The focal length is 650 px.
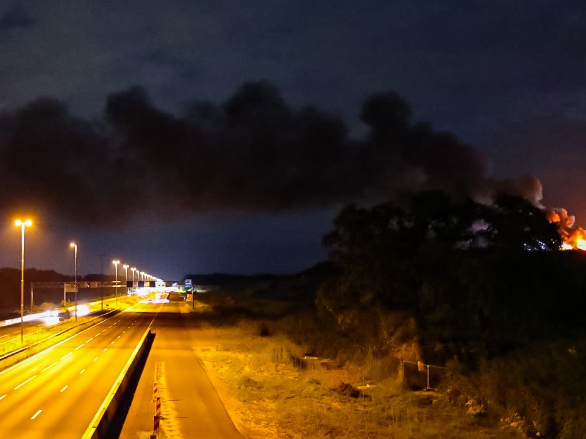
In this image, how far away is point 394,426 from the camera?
22543mm

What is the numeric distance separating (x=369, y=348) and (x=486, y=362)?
48.3 feet

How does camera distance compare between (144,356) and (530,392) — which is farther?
(144,356)

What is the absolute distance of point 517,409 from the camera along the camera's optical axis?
21.9 metres

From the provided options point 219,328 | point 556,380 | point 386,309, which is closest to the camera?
point 556,380

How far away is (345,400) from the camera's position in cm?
2833

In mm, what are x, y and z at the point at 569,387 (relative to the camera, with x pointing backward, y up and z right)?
(-19589, -5255, 8622)

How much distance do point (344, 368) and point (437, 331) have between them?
10.2 m

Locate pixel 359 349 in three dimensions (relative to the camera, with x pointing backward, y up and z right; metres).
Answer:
(-42.65, -8.60, 4.38)

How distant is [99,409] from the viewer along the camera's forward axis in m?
23.8

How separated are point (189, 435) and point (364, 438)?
556 cm

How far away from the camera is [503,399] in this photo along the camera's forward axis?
76.1ft

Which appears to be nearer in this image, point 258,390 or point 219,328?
point 258,390

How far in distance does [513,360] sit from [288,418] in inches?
348

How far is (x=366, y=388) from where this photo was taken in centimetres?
3269

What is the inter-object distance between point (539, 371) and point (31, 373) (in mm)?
27477

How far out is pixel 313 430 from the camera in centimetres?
2214

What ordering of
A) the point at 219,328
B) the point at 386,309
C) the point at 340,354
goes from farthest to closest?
the point at 219,328, the point at 340,354, the point at 386,309

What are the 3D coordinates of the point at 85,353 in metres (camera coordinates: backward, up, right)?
(-48.01, -9.58, -14.68)

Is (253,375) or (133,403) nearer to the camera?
(133,403)

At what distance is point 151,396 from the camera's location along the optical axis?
94.5 ft

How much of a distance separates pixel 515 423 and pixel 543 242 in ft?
34.4

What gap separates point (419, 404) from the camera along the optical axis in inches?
1057
